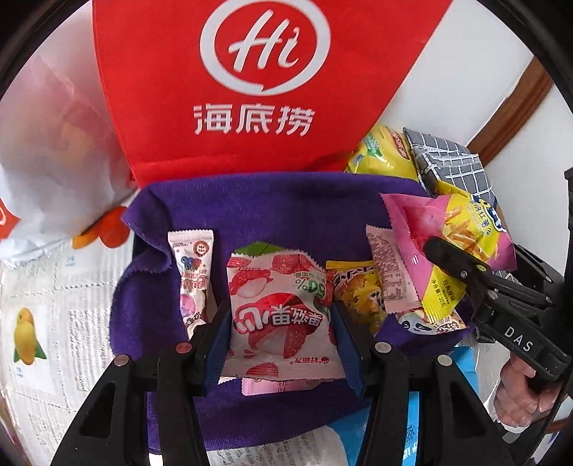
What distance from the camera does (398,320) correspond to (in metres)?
0.183

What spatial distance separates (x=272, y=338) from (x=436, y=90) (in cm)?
43.1

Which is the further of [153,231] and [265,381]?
[153,231]

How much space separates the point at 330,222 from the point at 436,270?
0.120 meters

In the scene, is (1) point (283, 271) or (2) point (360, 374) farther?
(1) point (283, 271)

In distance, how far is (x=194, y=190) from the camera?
0.582 ft

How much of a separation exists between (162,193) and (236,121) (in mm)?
88

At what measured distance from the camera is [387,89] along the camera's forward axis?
0.428 feet

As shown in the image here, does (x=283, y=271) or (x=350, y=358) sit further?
(x=283, y=271)

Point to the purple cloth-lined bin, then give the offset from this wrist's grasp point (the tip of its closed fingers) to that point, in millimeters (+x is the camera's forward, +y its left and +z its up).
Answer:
[272, 204], offset (79, 10, 78)

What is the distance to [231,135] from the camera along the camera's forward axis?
15.9 centimetres

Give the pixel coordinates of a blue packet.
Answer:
[412, 433]

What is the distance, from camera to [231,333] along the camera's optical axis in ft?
0.326

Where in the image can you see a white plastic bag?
(50,154)

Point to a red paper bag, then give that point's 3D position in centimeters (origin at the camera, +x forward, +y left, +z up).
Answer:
(258, 82), at (12.0, 1.7, 11.5)

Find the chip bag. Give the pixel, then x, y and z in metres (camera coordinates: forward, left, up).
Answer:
[451,236], at (0.115, -0.112, 0.008)

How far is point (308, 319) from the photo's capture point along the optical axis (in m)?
0.101

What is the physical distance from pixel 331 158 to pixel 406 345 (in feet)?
0.657

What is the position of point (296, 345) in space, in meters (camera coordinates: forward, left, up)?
(0.097, -0.006, -0.046)

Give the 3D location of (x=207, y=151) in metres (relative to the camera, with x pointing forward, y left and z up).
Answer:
(0.168, 0.064, 0.083)

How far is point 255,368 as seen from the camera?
9.3 cm

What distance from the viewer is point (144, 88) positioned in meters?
0.096
